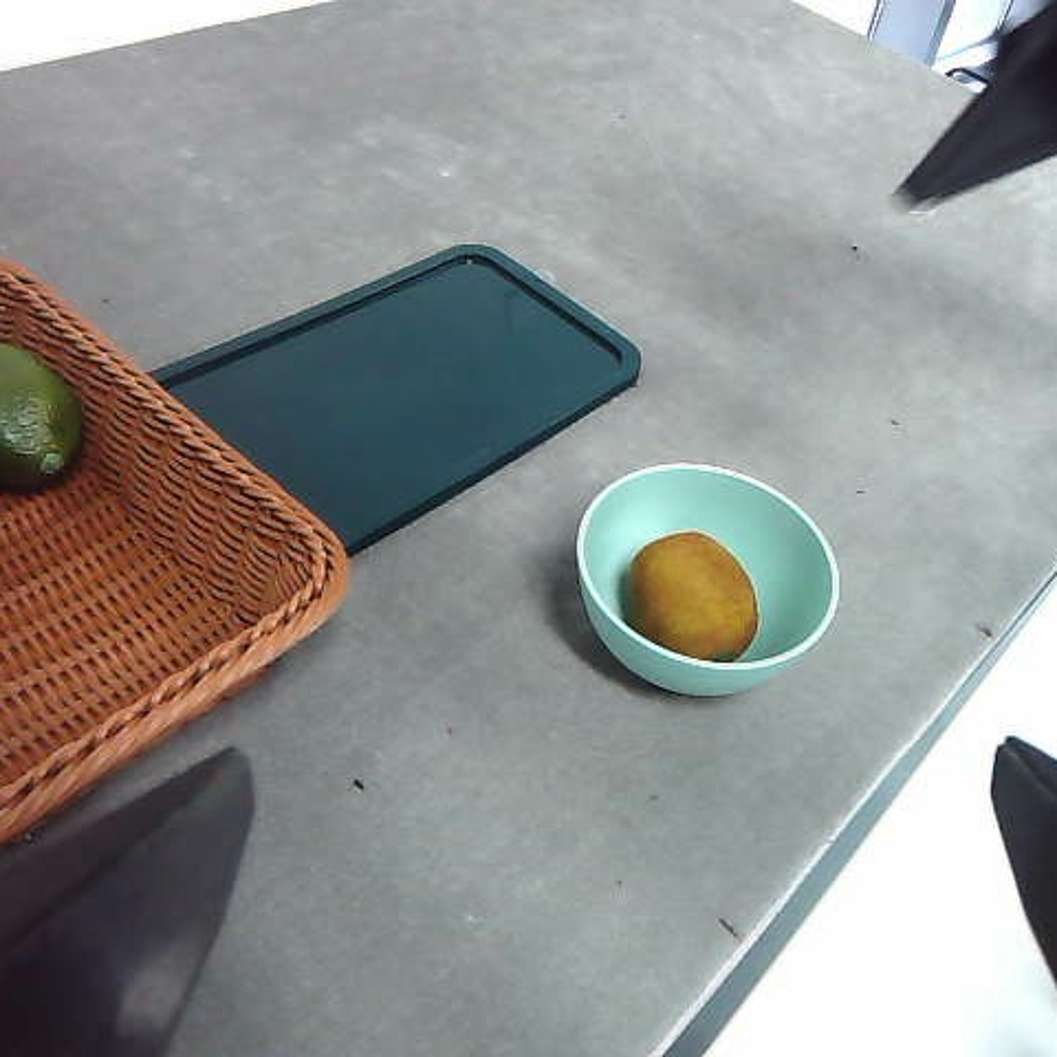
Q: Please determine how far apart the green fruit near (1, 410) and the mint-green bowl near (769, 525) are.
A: Straight line: 349 millimetres.
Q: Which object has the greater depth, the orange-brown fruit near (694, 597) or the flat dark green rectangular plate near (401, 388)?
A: It's the flat dark green rectangular plate.
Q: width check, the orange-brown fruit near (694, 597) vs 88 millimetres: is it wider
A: no
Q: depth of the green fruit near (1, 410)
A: I'd say 434 millimetres.
